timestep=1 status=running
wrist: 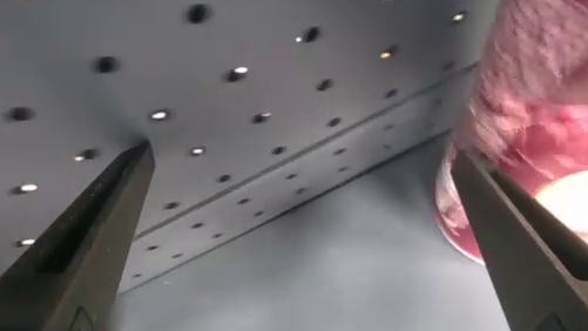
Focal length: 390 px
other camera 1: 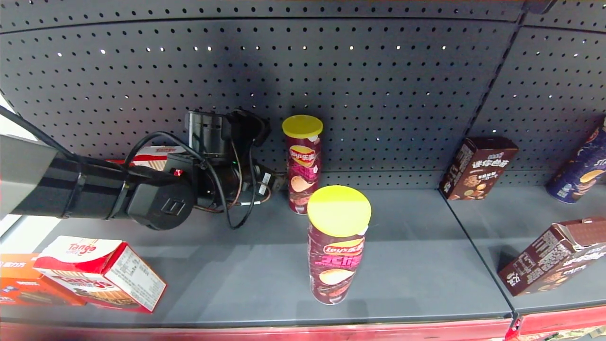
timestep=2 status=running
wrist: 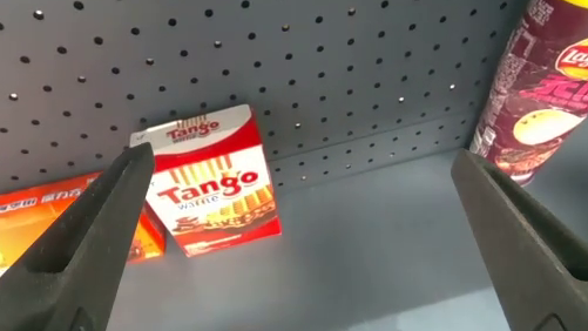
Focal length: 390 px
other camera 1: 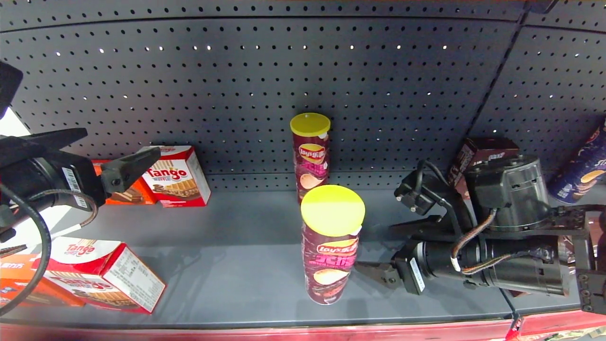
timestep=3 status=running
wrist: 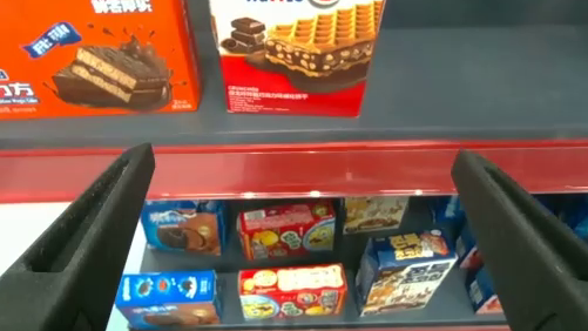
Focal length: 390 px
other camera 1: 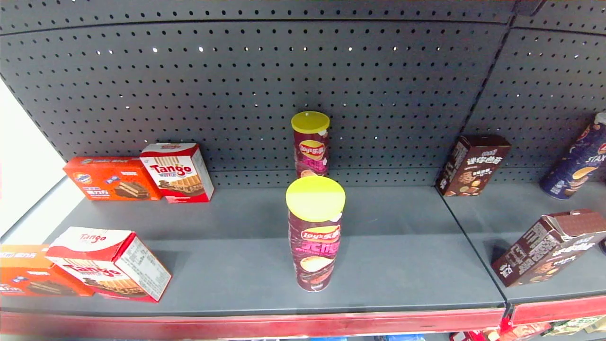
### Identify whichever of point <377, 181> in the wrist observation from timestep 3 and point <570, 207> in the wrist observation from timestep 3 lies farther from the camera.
point <570, 207> in the wrist observation from timestep 3

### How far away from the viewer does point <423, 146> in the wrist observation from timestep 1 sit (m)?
0.217 metres

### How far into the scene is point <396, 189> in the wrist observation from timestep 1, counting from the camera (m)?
0.212 metres

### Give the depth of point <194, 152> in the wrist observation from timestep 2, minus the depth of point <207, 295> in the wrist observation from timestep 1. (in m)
0.074 metres

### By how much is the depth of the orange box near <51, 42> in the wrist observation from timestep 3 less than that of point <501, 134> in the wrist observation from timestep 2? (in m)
0.130 metres

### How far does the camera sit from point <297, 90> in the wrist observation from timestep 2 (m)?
0.334 metres

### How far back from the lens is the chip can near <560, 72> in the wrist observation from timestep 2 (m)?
0.305 metres

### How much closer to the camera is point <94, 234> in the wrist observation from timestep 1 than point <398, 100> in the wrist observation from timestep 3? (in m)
0.220 metres

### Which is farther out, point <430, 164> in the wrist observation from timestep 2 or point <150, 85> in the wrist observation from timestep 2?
point <430, 164> in the wrist observation from timestep 2

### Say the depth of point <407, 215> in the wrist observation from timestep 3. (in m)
0.703 metres

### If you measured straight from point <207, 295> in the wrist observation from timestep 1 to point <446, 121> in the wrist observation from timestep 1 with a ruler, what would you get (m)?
0.161 metres

